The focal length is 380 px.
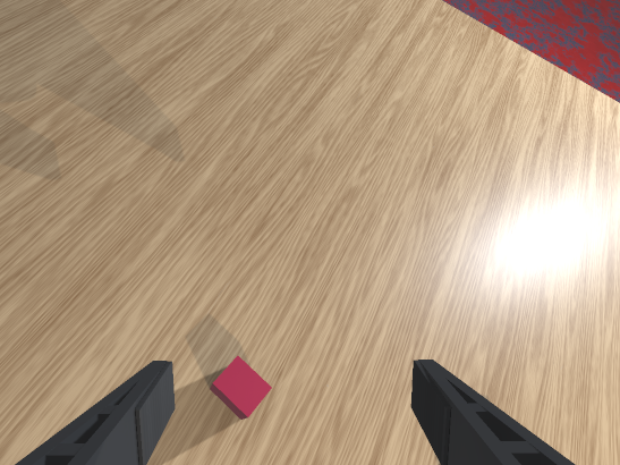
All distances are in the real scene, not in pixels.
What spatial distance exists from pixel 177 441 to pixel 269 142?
0.837 feet

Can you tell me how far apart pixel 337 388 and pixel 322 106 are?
279 mm

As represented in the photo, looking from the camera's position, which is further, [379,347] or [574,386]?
[574,386]

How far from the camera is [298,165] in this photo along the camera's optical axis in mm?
355

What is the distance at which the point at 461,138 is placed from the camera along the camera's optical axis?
0.441 meters

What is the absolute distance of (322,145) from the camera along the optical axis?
37.5 centimetres

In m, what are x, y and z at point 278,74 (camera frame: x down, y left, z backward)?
(-0.170, 0.034, -0.406)

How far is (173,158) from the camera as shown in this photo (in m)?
0.320

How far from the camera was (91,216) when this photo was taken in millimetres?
275

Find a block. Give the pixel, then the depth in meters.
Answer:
[240,388], 0.220 meters

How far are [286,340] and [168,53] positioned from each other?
30.4 cm

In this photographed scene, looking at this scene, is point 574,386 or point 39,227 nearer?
point 39,227

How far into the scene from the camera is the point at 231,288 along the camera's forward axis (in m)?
0.281

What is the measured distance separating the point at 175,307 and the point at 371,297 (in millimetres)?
154

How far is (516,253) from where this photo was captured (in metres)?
0.381

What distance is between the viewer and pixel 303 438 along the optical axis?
24.7cm

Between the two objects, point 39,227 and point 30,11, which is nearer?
point 39,227

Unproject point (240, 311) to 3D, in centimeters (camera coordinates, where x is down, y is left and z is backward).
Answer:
(5.8, 5.1, -27.5)
